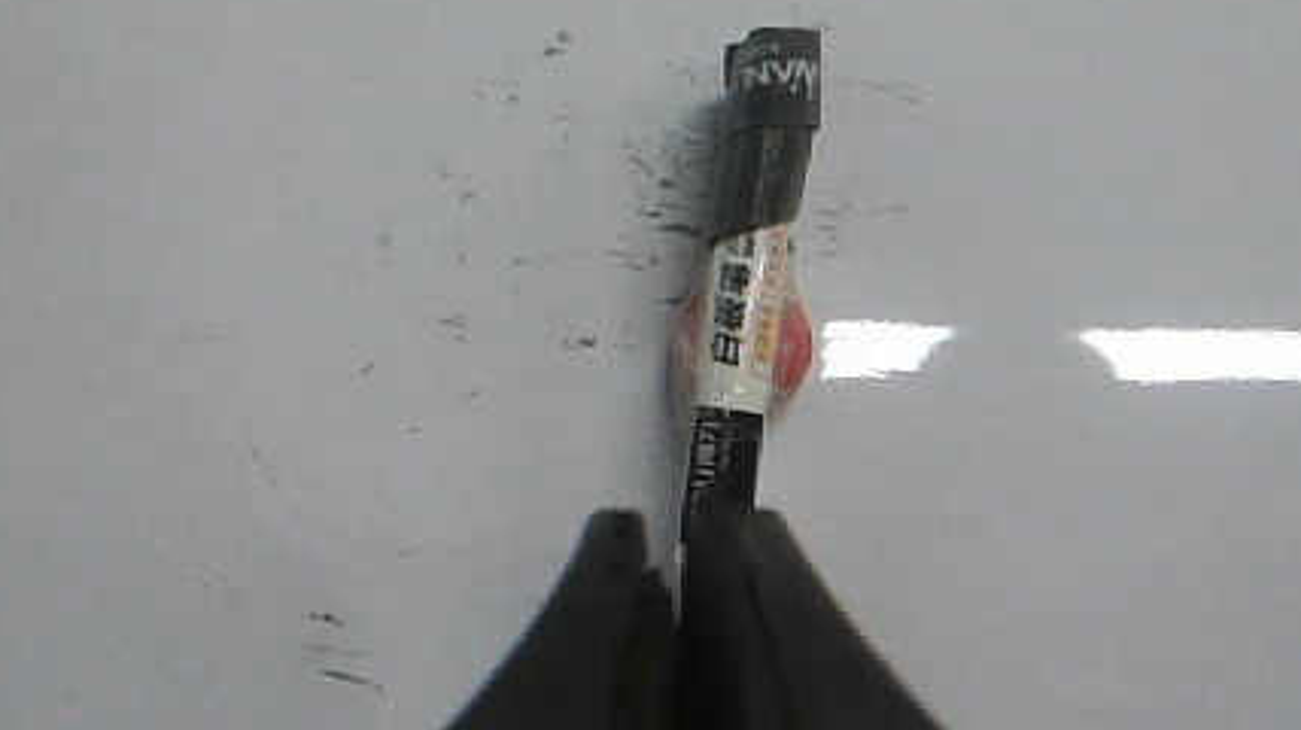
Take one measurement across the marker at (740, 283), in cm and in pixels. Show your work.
Physical size: about 1.8 cm
Endpoints: (707, 280), (792, 289)
Size in pixels = sqrt((792 - 707)^2 + (289 - 280)^2) = 85 px
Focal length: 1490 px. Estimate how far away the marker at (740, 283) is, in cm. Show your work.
Distance = focal length * physical size / size in pixels = 1490 * 1.8 / 85 = 31.6 cm
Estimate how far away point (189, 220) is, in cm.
33.4
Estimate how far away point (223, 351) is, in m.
0.332
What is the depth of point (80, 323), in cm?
33.3
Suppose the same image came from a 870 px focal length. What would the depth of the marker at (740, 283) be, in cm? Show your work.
Distance = focal length * physical size / size in pixels = 870 * 1.8 / 85 = 18.4 cm
